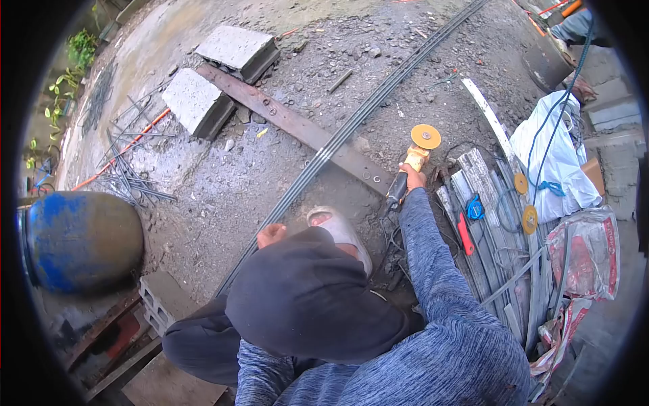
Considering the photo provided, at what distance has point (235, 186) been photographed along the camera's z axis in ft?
2.416

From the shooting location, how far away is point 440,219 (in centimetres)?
68.8

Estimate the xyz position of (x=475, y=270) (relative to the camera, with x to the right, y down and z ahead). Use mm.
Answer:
(530, 249, 625)

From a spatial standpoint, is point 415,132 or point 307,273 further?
point 415,132

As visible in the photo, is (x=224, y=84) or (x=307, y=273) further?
(x=224, y=84)

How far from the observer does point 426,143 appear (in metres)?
0.581

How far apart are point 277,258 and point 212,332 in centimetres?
31.1

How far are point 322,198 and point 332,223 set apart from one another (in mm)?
99

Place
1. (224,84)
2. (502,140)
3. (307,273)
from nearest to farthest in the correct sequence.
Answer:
(307,273), (502,140), (224,84)

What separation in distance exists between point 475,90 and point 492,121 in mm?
140

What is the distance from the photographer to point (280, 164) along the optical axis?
2.391ft

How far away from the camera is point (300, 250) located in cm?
20.2

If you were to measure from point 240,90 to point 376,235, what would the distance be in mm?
743

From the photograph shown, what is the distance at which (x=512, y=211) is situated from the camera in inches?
22.90

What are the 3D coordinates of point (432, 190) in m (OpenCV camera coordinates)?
(0.347, -0.050, 0.688)

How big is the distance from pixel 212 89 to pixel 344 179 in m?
0.593

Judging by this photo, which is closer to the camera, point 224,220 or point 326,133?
point 326,133

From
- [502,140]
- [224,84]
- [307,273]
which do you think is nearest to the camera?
[307,273]

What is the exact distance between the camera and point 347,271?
0.740 ft

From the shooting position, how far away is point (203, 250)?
0.732 meters

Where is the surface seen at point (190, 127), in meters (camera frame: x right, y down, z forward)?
(-0.524, -0.275, 0.577)

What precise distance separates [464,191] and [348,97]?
0.537 metres

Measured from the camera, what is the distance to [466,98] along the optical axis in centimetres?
67.1
